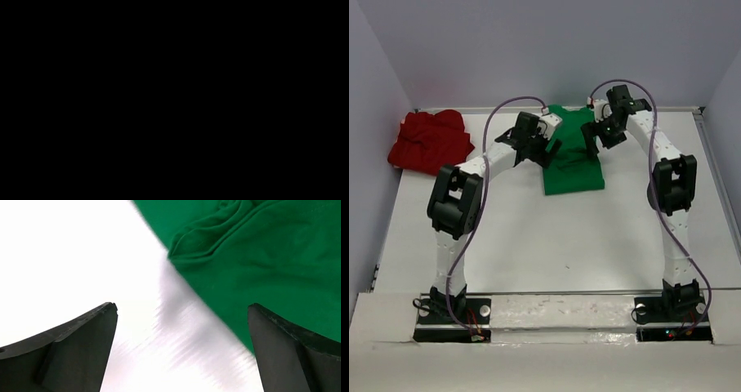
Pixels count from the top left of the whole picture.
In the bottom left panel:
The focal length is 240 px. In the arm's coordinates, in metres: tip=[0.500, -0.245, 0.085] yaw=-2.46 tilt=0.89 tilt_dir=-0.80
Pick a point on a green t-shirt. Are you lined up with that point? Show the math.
Green t-shirt: pixel (286, 235)
Spot straight below the gripper: (193, 299)
Offset right in the picture ≈ 0.078 m
Offset up in the picture ≈ 0.052 m
Picture right, in the arm's axes = (cos(yaw), sin(yaw)) = (cos(-2.46), sin(-2.46)) = (-0.777, -0.630)
Picture up, in the arm's axes = (-sin(yaw), cos(yaw)) = (0.630, -0.777)
Move = offset right × picture right + offset up × picture up = 0.078 × (-0.777, -0.630) + 0.052 × (0.630, -0.777) = (-0.028, -0.090) m
Target = tip + move = (0.500, -0.245) + (-0.028, -0.090) = (0.472, -0.335) m
Distance to move = √((-0.028)² + (-0.090)²) = 0.094 m
Lined up (within 0.02 m)? 0.094 ≥ 0.02, so no
